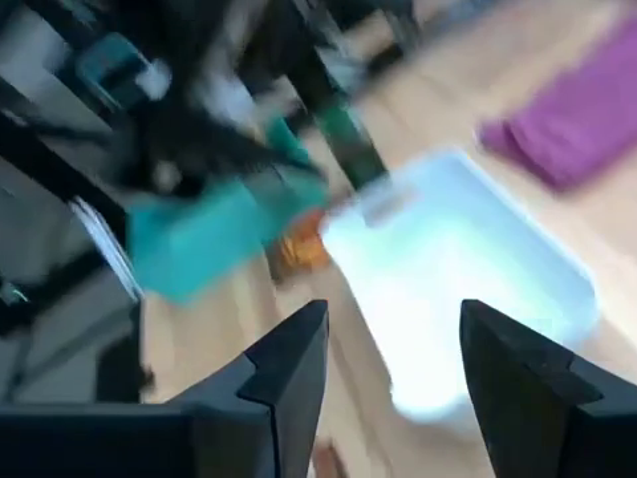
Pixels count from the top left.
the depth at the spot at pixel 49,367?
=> Close to 220.1 centimeters.
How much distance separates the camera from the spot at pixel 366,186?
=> Roughly 46.8 centimeters.
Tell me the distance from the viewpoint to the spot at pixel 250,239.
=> Depth: 52.7 centimeters.
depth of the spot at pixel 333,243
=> Somewhere near 37.4 centimeters.
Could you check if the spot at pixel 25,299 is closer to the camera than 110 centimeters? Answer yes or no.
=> Yes.
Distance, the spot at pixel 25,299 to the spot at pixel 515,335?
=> 82.1 centimeters
